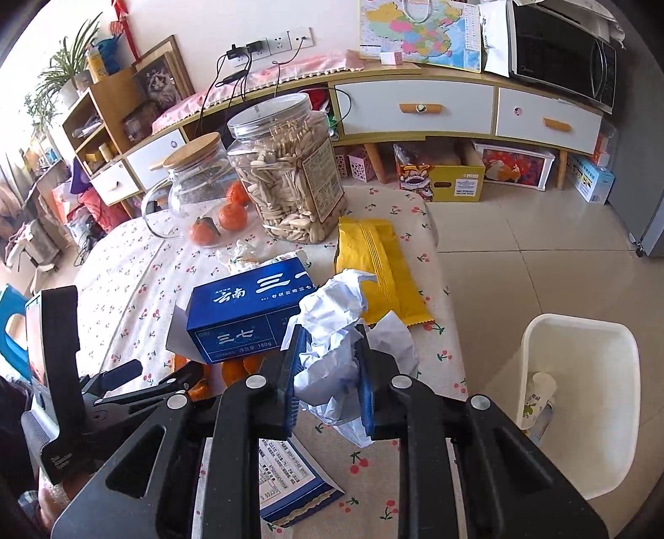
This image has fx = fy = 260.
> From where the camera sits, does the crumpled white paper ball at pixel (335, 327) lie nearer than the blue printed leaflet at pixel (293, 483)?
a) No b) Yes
b
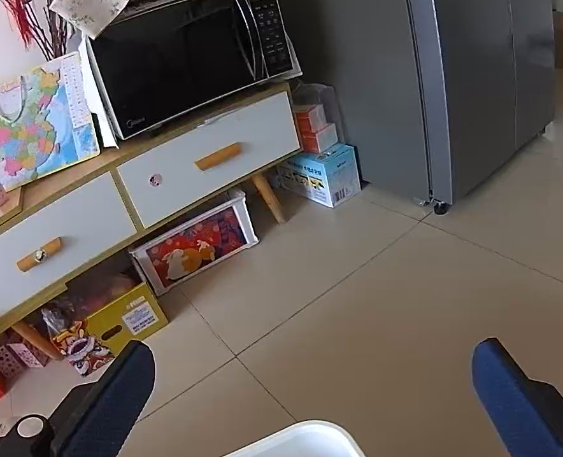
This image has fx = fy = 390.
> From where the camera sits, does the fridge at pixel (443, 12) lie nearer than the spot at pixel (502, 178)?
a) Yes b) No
a
